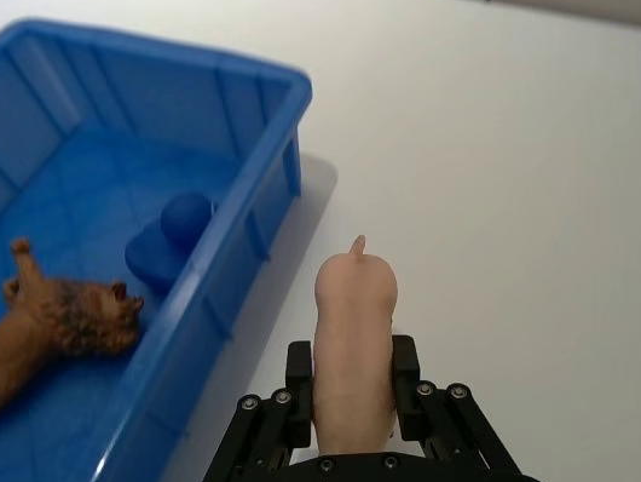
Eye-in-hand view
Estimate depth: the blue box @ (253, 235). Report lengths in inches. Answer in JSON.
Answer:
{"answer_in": 9.0}
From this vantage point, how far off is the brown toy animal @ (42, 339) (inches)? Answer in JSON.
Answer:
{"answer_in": 8.2}
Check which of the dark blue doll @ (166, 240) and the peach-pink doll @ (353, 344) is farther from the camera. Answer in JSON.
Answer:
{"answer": "dark blue doll"}
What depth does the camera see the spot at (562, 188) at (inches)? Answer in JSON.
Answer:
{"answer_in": 10.9}
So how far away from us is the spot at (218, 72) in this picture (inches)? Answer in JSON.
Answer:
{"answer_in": 9.6}
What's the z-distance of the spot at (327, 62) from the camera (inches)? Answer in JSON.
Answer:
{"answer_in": 13.9}
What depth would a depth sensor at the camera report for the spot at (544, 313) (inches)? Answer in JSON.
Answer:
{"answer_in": 9.3}
